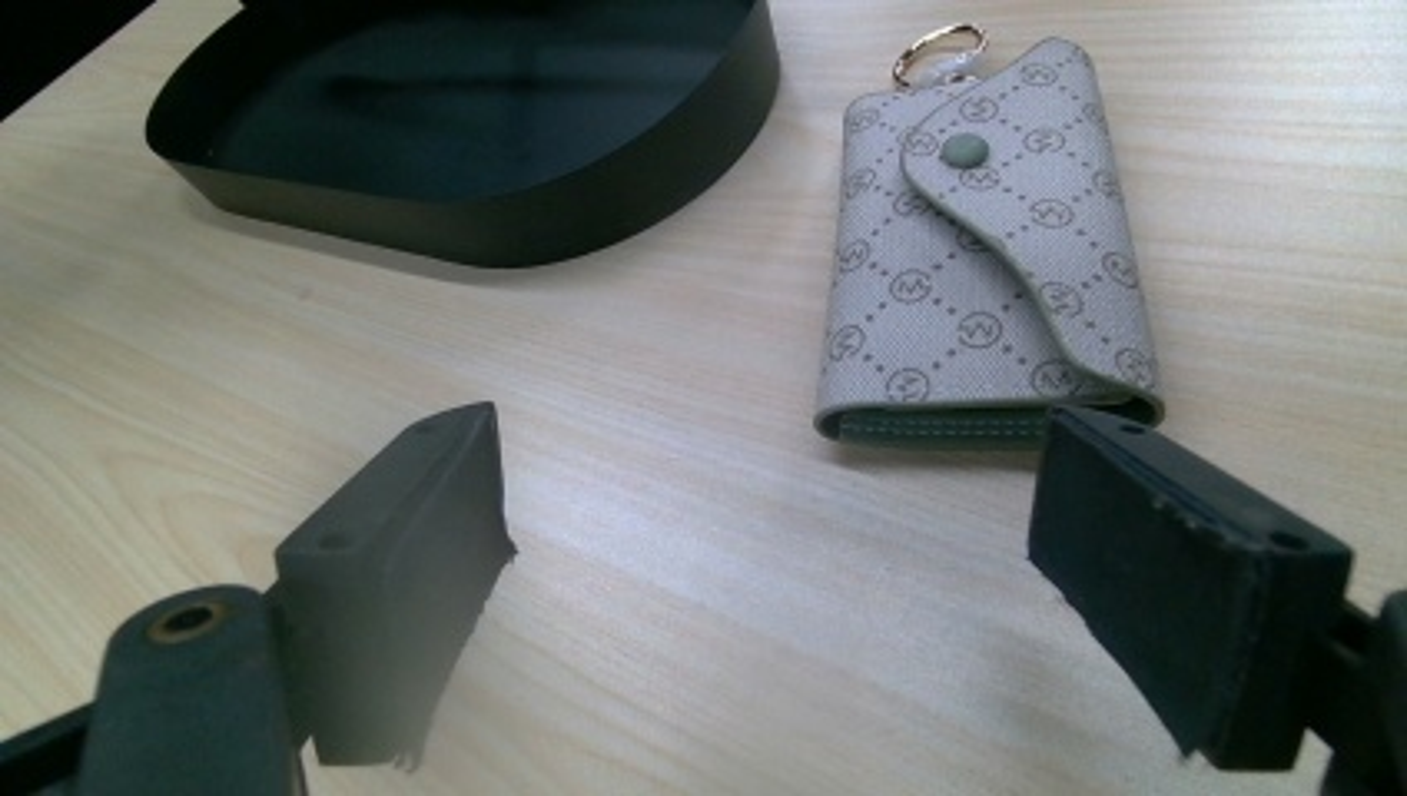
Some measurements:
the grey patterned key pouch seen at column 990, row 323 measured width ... 6.0 cm
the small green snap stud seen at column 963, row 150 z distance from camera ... 16.3 cm
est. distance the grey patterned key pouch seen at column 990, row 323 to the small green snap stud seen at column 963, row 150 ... 4.4 cm
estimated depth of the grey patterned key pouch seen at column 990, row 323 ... 14.6 cm
